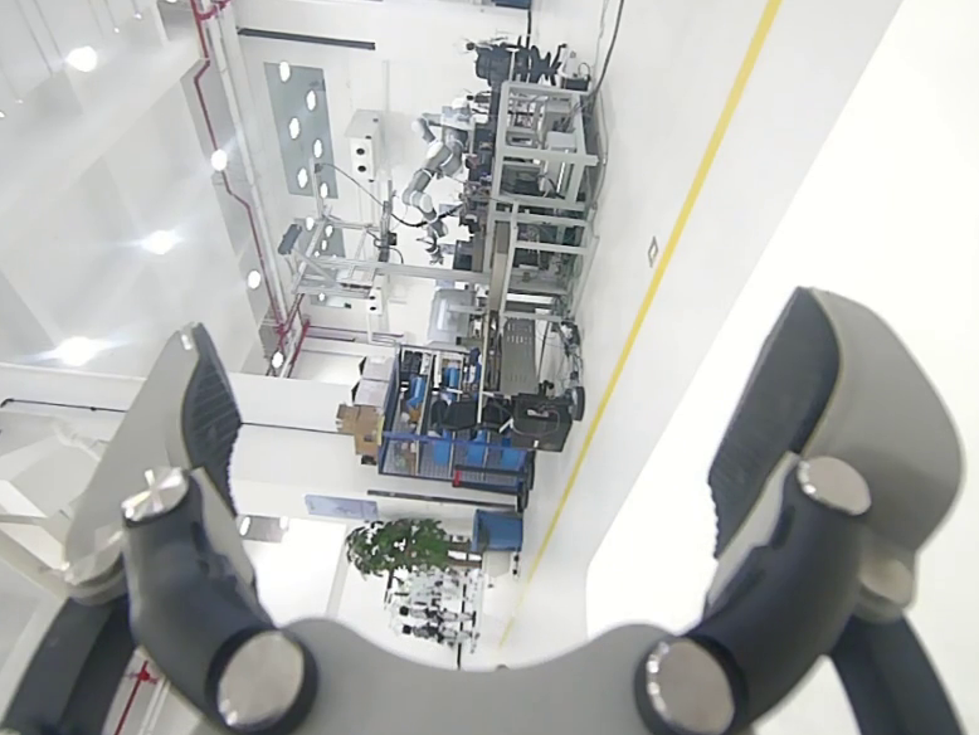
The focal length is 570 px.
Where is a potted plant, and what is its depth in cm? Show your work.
Pixel: (389, 544)
Endpoints: (347, 552), (458, 537)
Span in the image = sqrt((458 - 347)**2 + (552 - 537)**2) = 112 px
Actual span ~ 116.3 cm
Distance from the camera = focal length * actual span / span in the image = 570 * 116.3 / 112 = 591.9 cm
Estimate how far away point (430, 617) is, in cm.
634.9
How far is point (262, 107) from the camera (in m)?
6.19
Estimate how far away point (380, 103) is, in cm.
614.5
